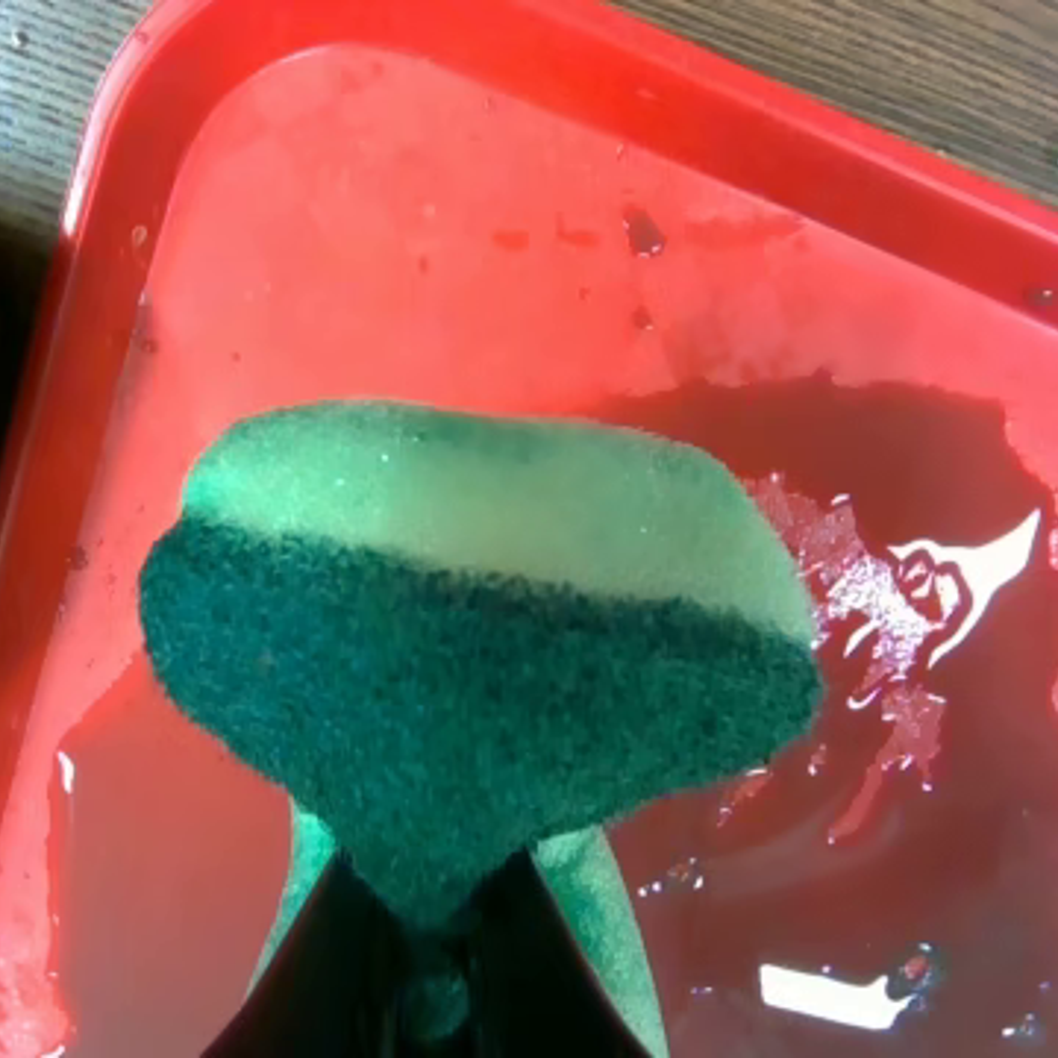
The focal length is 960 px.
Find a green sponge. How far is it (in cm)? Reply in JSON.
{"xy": [465, 662], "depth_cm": 7.2}
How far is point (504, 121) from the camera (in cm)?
17.0
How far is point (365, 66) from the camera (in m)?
0.165
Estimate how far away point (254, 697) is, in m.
0.075
